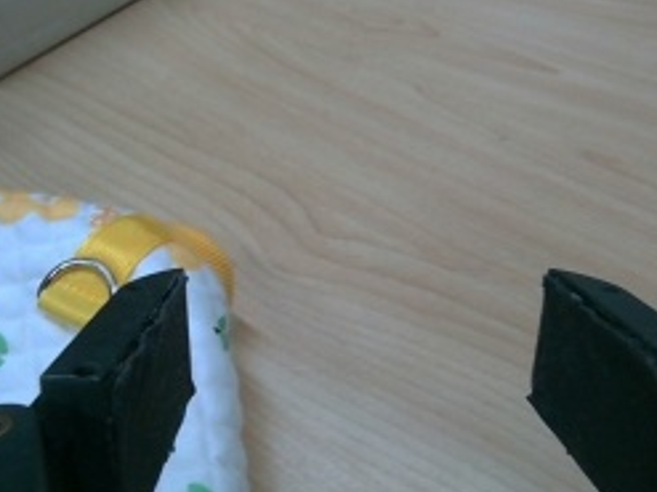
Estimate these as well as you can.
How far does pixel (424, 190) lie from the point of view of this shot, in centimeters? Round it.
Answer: 26
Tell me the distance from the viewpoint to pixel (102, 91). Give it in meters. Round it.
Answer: 0.33
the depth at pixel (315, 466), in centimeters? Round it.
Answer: 18
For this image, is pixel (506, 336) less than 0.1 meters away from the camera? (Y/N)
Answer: N
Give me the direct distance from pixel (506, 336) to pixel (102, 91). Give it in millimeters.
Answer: 256
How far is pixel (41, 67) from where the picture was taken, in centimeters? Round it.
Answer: 35
